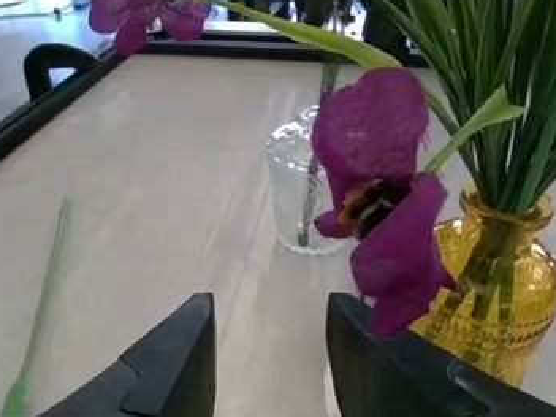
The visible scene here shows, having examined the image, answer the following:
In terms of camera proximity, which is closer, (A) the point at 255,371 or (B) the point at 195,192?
(A) the point at 255,371

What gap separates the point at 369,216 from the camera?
0.079 meters

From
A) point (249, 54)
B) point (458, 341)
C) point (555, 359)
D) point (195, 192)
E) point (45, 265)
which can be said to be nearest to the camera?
point (458, 341)

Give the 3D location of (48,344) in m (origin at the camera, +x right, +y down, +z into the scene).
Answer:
(-0.144, 0.085, 0.304)

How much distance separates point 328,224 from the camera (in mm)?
86

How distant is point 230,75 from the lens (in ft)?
2.227

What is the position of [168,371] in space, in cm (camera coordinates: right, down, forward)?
(-1.5, 2.3, 6.9)

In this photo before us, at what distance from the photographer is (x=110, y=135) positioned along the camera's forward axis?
1.761 ft

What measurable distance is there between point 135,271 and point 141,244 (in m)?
0.030

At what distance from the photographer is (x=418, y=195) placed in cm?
7.3

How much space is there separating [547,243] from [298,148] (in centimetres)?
21.0

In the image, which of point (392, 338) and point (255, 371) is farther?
point (255, 371)

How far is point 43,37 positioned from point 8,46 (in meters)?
0.264

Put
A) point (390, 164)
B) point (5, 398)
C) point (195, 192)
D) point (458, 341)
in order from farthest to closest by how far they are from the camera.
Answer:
1. point (195, 192)
2. point (5, 398)
3. point (458, 341)
4. point (390, 164)

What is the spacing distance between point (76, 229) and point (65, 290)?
0.073 metres

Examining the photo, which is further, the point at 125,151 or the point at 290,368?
the point at 125,151

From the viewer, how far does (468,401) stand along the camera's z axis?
0.064 metres

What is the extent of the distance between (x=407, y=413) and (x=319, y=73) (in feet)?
2.128

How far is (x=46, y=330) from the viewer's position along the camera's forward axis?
314 mm

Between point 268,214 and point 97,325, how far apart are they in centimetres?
16.7

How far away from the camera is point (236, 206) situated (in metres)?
0.433

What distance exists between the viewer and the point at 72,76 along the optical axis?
640 millimetres

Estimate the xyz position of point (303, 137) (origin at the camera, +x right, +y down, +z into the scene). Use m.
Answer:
(0.015, -0.047, 0.344)
